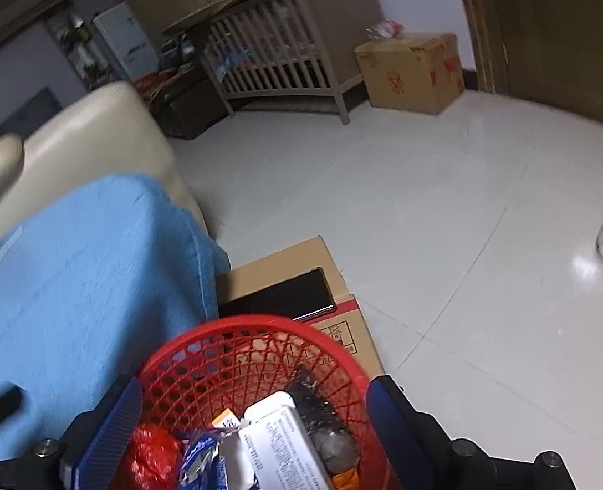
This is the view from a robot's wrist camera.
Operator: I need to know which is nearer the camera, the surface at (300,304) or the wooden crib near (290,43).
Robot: the surface at (300,304)
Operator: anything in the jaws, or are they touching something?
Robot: Nothing appears to be held between the jaws.
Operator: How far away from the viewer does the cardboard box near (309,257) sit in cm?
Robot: 50.6 centimeters
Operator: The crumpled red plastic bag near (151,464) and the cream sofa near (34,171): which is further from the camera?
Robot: the cream sofa
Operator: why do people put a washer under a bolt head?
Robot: It spreads the clamping load and protects the surface underneath.
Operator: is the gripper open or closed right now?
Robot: Open
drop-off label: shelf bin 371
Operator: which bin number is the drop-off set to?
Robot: Bin 371
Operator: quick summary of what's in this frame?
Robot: A room with a pale tiled floor, a red plastic basket of packaging and wrappers up front, a blue cloth over a seat beside it, and a slatted wooden crib and cardboard boxes further off.
